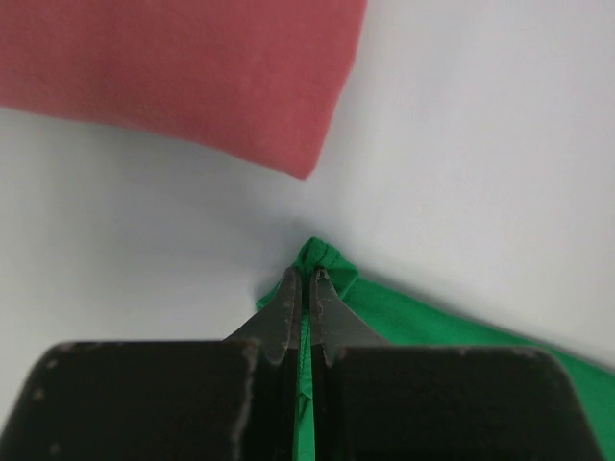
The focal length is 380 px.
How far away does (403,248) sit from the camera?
0.161m

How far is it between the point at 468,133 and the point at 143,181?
12.4 cm

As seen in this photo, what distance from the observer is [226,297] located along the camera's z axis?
15.5 centimetres

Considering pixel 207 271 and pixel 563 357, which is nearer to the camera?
pixel 207 271

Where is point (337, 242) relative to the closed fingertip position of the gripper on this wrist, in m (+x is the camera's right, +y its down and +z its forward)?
(0.013, -0.014, 0.006)

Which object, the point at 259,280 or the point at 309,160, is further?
the point at 259,280

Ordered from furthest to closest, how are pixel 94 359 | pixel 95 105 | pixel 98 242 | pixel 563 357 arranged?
pixel 563 357, pixel 98 242, pixel 95 105, pixel 94 359

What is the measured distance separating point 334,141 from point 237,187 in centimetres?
4.0

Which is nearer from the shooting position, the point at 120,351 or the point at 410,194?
the point at 120,351

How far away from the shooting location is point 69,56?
0.103m

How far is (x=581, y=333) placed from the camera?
19.8 centimetres

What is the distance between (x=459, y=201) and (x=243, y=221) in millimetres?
90

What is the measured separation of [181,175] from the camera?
13.4cm

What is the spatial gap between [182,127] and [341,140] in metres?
0.057

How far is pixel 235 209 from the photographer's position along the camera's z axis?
0.143 metres

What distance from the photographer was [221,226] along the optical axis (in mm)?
144

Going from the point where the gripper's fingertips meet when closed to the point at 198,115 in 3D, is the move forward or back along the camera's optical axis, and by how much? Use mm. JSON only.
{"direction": "back", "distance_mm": 34}

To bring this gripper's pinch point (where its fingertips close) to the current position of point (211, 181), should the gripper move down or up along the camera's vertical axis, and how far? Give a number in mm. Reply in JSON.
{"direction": "up", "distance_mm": 37}

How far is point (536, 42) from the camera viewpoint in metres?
0.139

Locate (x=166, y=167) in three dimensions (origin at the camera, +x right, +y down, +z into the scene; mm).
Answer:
(-51, -23, 133)

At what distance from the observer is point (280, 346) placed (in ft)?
0.250

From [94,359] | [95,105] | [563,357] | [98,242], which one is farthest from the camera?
[563,357]

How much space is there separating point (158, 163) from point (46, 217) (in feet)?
0.145

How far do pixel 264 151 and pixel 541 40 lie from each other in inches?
4.41

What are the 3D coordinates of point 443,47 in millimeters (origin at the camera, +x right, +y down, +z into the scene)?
(48, -67, 134)

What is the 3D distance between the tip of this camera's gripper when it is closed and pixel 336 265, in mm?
14

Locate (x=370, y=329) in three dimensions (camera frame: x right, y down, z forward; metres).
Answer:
(0.014, 0.023, 0.088)
